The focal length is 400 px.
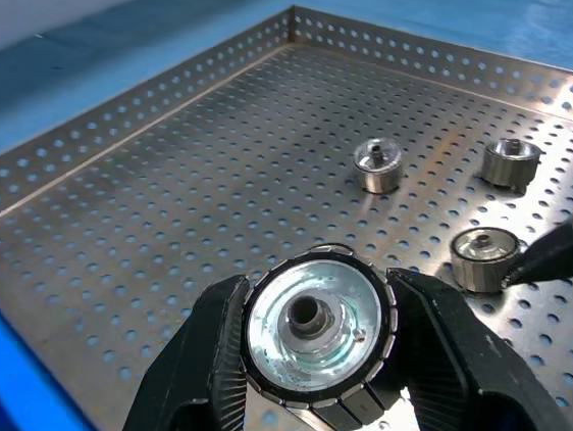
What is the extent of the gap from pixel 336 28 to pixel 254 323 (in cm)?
42.5

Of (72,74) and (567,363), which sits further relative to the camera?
(72,74)

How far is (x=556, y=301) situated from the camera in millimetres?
232

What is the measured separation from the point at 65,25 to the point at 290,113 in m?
0.390

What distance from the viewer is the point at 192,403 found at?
6.2 cm

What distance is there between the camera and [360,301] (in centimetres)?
9.0

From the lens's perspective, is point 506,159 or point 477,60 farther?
point 477,60

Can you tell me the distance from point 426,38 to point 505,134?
12.5 centimetres

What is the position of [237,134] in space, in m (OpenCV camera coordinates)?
(-0.043, -0.071, 0.353)

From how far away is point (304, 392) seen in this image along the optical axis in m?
0.081

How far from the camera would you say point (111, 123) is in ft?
1.160

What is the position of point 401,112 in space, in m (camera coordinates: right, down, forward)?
(0.105, -0.094, 0.373)

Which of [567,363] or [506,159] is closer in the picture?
[567,363]

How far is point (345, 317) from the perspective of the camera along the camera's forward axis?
0.283 ft

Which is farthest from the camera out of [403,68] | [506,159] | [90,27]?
[90,27]

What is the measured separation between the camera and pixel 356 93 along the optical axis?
0.396 metres

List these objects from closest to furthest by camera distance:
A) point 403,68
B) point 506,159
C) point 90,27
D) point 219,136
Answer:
point 506,159 → point 219,136 → point 403,68 → point 90,27

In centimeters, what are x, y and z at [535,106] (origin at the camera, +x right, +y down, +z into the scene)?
(22.4, -9.8, 36.5)

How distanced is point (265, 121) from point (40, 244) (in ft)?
0.680

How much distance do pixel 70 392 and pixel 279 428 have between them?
0.108m

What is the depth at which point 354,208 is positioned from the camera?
28.8 centimetres

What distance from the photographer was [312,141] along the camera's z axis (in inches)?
13.64

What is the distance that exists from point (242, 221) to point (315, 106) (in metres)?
0.157
